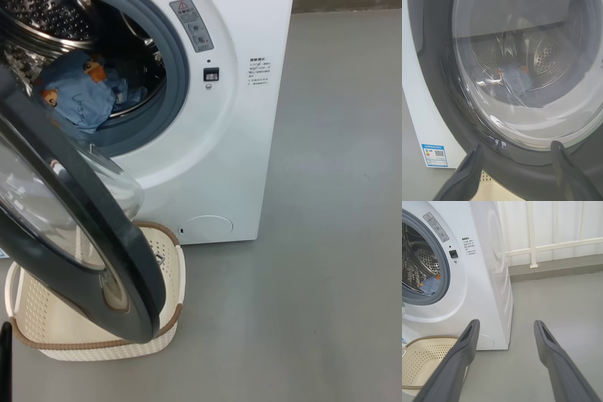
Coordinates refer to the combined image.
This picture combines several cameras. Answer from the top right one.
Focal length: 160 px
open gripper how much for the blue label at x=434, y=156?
69 mm
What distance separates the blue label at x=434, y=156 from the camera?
526 mm
